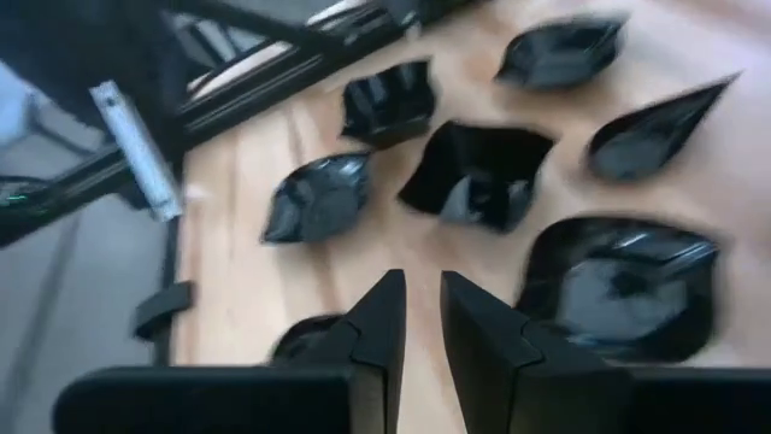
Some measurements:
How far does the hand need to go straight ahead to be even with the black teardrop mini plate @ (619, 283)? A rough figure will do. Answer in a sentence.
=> Moving straight along its axis, the tool tip reaches the level of the black teardrop mini plate @ (619, 283) after 8 cm.
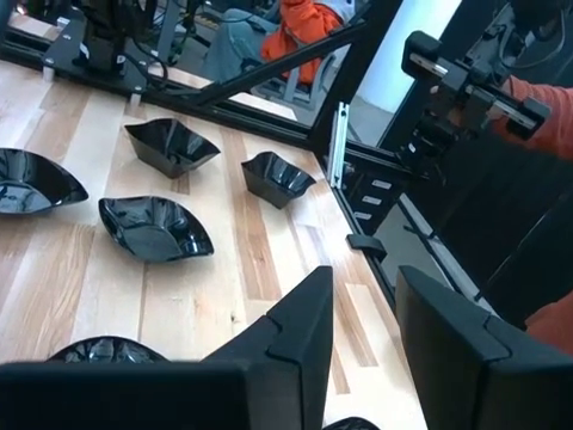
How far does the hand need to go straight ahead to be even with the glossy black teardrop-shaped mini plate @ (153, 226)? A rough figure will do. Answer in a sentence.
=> Moving straight along its axis, the tool tip reaches the level of the glossy black teardrop-shaped mini plate @ (153, 226) after 24 cm.
